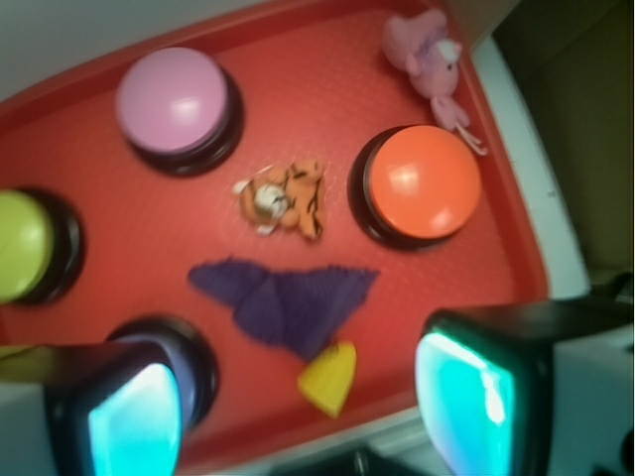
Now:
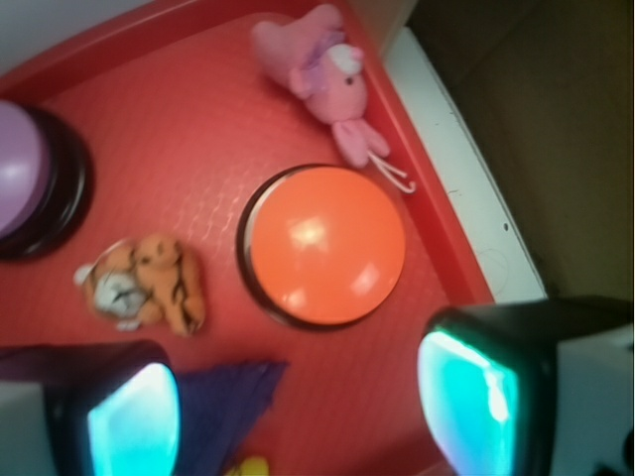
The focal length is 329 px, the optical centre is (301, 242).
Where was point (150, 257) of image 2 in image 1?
[307, 171]
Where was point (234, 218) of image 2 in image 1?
[348, 161]
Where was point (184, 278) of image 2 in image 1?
[317, 195]
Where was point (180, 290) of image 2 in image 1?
[313, 203]
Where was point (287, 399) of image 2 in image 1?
[372, 301]
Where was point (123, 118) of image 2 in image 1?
[270, 77]
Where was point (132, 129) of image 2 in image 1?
[276, 86]
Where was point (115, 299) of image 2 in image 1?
[274, 202]
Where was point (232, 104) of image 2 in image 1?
[353, 76]
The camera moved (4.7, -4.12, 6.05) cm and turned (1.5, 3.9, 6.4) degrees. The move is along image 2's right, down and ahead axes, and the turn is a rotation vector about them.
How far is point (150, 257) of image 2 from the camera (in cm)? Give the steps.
In image 1: (307, 171)
Lens distortion: small
Corrected for the turn = (307, 171) rotated by (-1.5, -3.9, -6.4) degrees = (277, 181)
Disparity in x = 277 - 150 = 127 px
Pixels from centre = 277 - 301 = -24 px
Depth = (focal length · move right - pixels from centre · move ahead) / disparity = (329 · 4.7 - (-24) · 6.05) / 127 = (1546.3 - (-145.2)) / 127 = 1691.5 / 127 = 13.3 cm
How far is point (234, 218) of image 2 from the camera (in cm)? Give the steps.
In image 1: (348, 161)
Lens distortion: small
Corrected for the turn = (348, 161) rotated by (-1.5, -3.9, -6.4) degrees = (316, 167)
Disparity in x = 316 - 234 = 82 px
Pixels from centre = 316 - 301 = 15 px
Depth = (focal length · move right - pixels from centre · move ahead) / disparity = (329 · 4.7 - 15 · 6.05) / 82 = (1546.3 - 90.75) / 82 = 1455.55 / 82 = 17.8 cm
